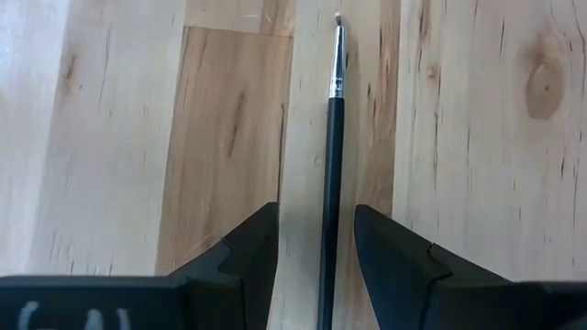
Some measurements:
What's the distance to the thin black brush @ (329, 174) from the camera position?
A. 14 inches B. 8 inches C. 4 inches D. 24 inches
C
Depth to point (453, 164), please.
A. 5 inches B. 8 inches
A
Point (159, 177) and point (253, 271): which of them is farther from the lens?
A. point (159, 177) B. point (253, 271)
A
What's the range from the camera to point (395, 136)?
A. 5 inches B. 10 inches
A
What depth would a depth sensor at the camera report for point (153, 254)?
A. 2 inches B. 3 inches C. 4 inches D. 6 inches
C
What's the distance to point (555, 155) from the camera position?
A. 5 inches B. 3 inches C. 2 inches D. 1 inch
A
